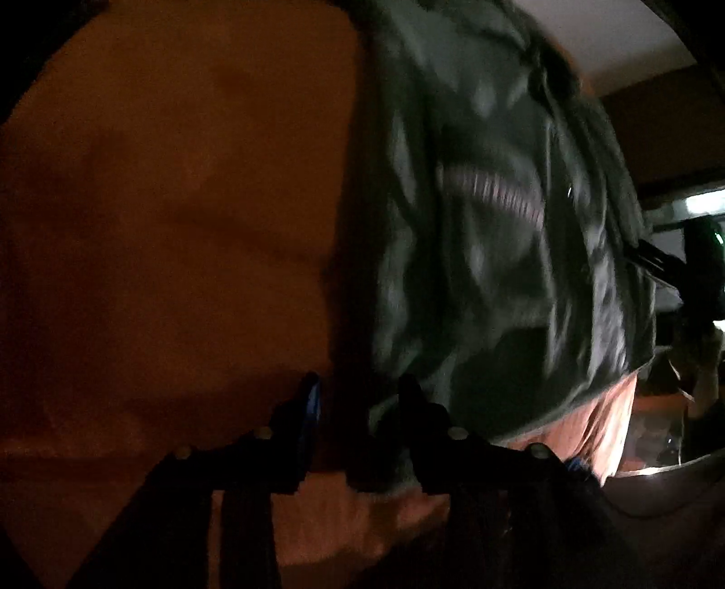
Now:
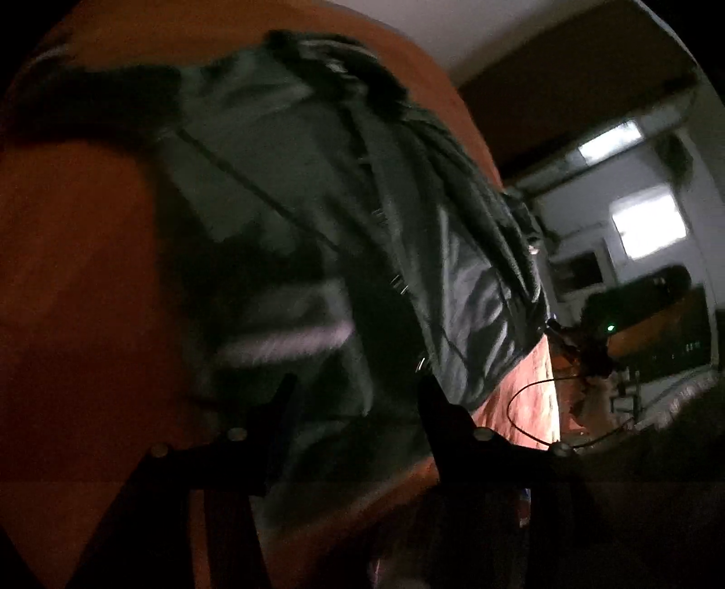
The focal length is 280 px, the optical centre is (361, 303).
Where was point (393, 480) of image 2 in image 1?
hidden
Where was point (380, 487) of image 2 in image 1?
hidden
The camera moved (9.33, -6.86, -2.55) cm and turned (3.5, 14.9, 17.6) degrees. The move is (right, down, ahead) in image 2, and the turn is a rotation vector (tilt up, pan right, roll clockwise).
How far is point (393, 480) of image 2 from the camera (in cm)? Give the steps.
Same point in image 1: hidden, so can't triangulate
Depth by eye ≈ 23.5 cm
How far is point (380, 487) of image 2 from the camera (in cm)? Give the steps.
Same point in image 1: hidden, so can't triangulate
Depth by eye ≈ 22.6 cm
